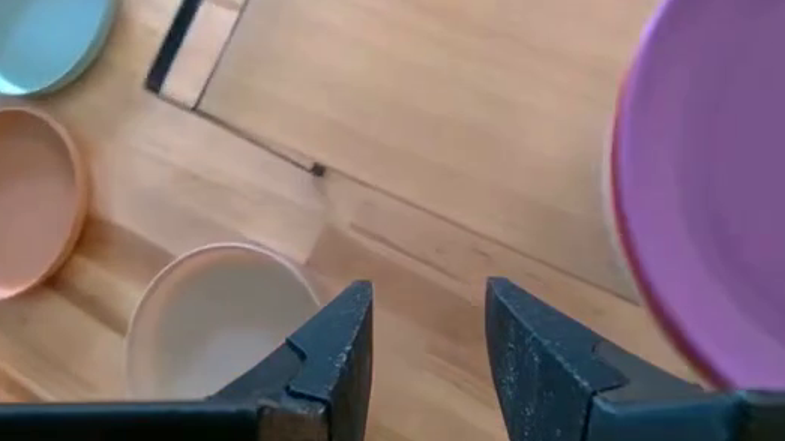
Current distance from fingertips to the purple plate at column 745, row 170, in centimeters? Close to 13.3 cm.
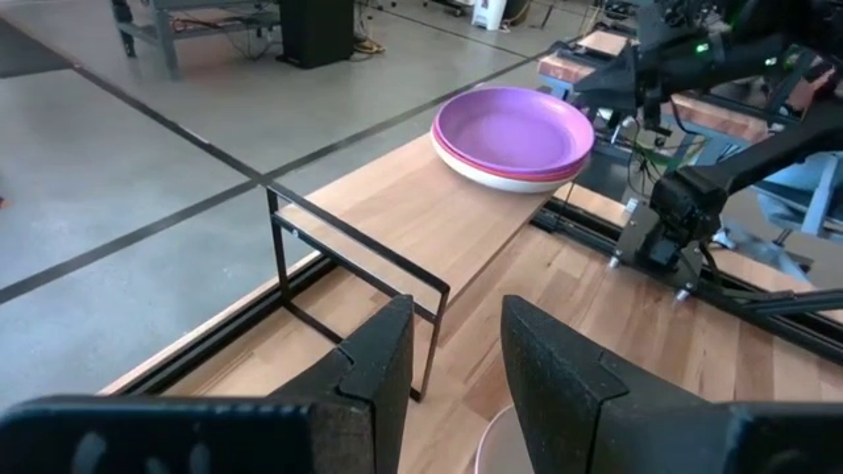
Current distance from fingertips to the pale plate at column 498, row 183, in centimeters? Close to 40.7 cm.
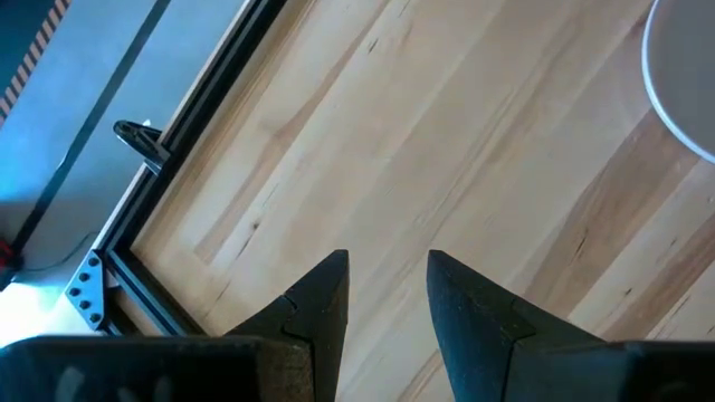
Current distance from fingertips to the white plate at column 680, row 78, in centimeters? Close to 27.7 cm.
